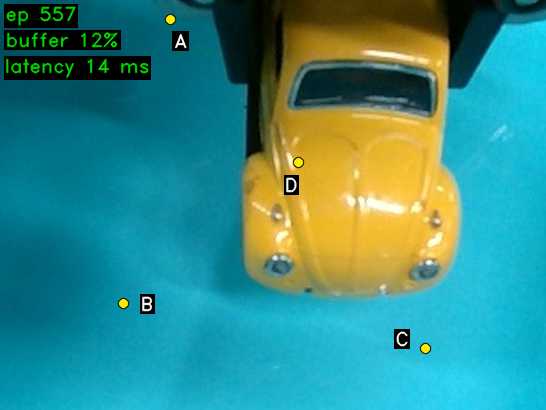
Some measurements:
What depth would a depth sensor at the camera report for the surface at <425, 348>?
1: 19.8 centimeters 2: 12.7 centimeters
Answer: 1
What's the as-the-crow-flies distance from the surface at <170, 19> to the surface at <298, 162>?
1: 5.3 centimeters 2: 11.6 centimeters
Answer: 2
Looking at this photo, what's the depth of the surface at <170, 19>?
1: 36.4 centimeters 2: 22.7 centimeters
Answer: 2
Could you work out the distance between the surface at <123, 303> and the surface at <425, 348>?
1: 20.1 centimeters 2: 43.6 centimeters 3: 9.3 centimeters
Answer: 3
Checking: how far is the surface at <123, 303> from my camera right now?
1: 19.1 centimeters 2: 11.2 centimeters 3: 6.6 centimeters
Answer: 1
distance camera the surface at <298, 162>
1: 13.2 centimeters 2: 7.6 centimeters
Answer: 1
